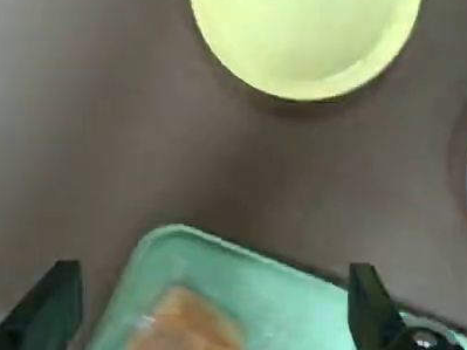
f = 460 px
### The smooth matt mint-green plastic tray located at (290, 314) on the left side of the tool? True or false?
false

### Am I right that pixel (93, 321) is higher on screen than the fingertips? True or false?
false

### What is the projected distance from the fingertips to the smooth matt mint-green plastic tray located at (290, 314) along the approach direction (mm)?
about 236 mm

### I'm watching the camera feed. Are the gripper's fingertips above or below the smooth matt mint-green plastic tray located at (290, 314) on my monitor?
above

